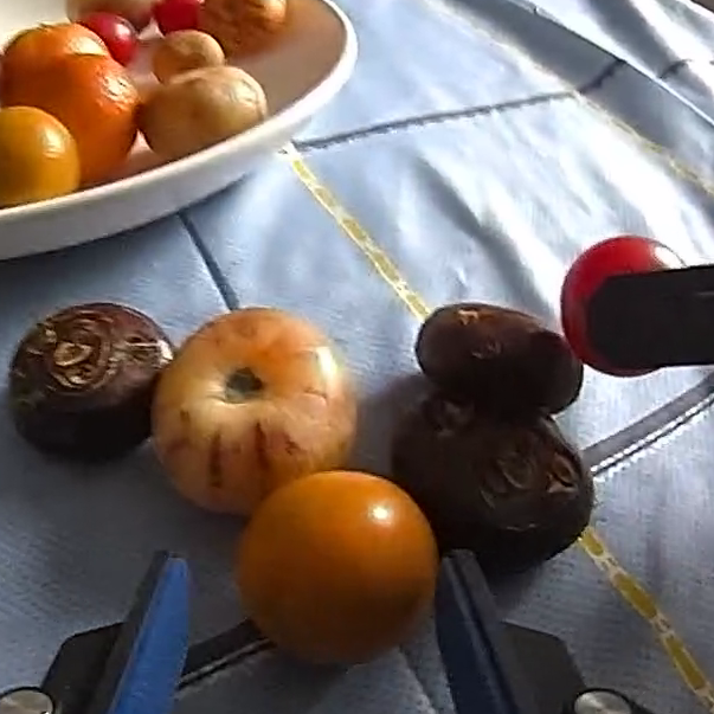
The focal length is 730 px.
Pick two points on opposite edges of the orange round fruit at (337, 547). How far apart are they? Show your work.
Physical span ~ 3.5 cm
Endpoints: (329, 663), (344, 471)
Span in pixels = sqrt((344 - 329)**2 + (663 - 471)**2) = 193 px
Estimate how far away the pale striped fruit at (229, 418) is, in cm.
15.7
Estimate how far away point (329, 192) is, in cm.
25.1
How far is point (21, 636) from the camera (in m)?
0.143
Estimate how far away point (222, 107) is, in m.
0.216
